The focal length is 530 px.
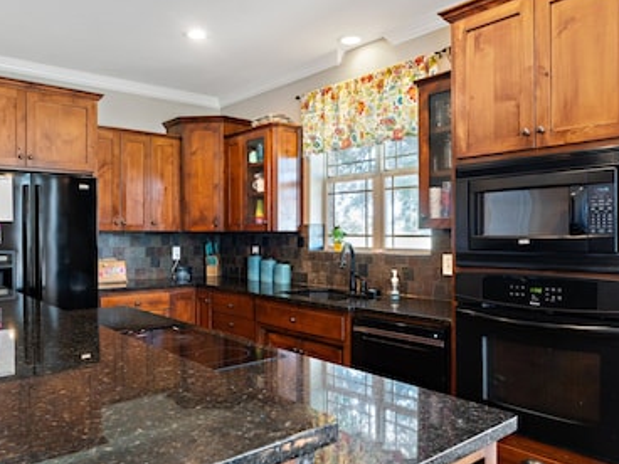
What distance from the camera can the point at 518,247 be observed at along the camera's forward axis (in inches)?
90.7

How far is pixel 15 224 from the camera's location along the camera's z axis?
359cm

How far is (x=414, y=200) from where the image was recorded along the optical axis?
3.68m

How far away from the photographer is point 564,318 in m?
2.15

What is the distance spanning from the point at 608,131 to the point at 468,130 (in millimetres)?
589

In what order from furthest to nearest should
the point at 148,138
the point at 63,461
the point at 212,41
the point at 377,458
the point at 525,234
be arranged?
the point at 148,138
the point at 212,41
the point at 525,234
the point at 377,458
the point at 63,461

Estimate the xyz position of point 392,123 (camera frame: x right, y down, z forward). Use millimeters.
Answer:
(545, -716, 3558)

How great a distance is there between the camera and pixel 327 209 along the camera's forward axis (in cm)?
439

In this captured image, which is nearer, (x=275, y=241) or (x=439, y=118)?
(x=439, y=118)

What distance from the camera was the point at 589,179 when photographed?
2104 millimetres

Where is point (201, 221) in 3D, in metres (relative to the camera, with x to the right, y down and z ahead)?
(-0.98, -0.10, 4.76)

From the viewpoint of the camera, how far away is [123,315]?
2.34 meters

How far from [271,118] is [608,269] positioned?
2955mm

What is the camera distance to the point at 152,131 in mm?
4884

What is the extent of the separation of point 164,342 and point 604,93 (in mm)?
1866

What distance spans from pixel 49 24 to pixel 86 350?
2.94m

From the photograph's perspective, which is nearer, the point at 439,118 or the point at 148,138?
the point at 439,118

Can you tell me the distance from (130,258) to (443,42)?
126 inches

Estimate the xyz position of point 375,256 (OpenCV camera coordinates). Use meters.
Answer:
(0.47, 0.17, 3.80)

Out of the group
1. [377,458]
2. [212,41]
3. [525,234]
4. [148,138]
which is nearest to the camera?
[377,458]

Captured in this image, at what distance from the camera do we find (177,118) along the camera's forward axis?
4848 mm

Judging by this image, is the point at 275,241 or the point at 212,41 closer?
the point at 212,41

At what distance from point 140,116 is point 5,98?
1.37 metres
